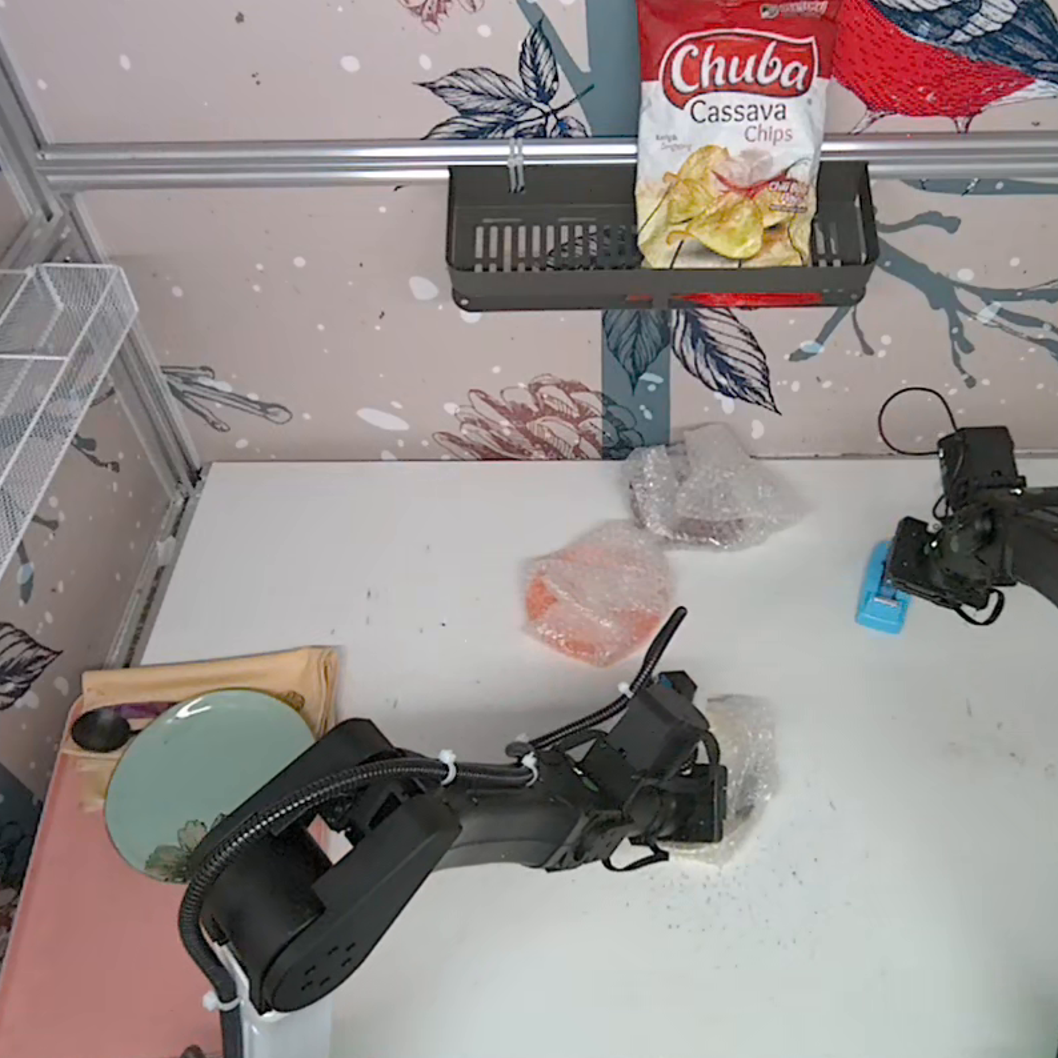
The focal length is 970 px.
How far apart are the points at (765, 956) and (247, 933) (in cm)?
51.8
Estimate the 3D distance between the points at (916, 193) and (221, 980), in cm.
93.5
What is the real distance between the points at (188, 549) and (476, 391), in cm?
39.5
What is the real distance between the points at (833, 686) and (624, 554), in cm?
27.0
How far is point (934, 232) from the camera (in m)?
1.034
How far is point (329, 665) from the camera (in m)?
1.015
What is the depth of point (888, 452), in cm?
91.7
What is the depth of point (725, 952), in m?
0.852
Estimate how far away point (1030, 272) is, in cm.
107.6
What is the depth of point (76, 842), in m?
0.913
